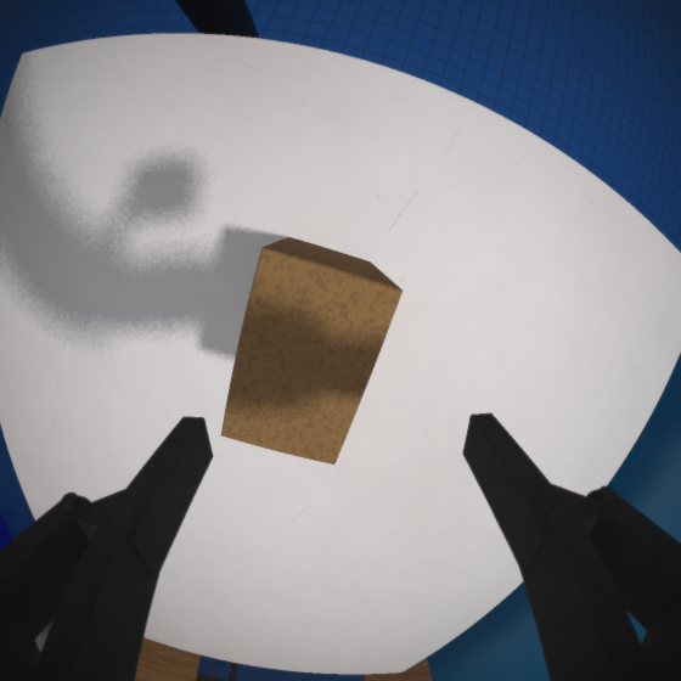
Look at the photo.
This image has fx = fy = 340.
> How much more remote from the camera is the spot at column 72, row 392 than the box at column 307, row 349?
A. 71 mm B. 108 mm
B
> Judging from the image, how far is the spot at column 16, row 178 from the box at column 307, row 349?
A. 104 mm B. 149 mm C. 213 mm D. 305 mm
D
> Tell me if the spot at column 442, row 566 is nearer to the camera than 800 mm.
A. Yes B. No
A
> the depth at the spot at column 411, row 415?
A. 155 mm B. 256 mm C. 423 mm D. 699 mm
B
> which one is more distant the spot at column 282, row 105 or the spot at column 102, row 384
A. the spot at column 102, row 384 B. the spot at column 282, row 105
A
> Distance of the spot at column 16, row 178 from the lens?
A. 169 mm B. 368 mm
A
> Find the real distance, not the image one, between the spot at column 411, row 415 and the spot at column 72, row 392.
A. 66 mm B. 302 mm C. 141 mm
B
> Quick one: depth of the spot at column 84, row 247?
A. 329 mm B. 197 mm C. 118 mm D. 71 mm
B
